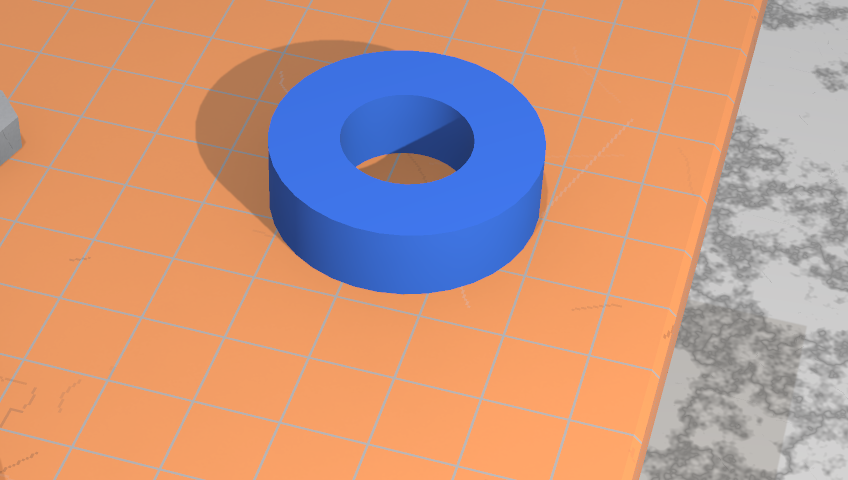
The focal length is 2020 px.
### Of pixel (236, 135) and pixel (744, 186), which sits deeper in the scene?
pixel (744, 186)

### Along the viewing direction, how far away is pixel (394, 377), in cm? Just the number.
45.1

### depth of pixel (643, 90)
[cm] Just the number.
52.5

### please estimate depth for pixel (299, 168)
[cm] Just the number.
47.0

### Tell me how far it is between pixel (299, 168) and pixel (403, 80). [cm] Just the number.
4.1

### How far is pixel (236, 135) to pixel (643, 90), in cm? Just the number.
10.6

